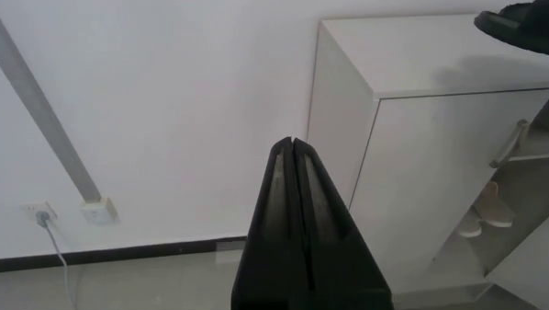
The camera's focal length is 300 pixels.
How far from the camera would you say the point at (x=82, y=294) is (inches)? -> That's 34.0 in.
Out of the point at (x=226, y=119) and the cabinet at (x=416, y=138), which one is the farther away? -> The point at (x=226, y=119) is further.
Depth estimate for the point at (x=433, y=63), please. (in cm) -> It's roughly 39.9 cm from the lens.
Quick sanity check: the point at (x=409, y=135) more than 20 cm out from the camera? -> Yes
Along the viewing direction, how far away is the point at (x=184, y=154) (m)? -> Approximately 0.697 m.
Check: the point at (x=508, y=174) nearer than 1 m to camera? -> Yes
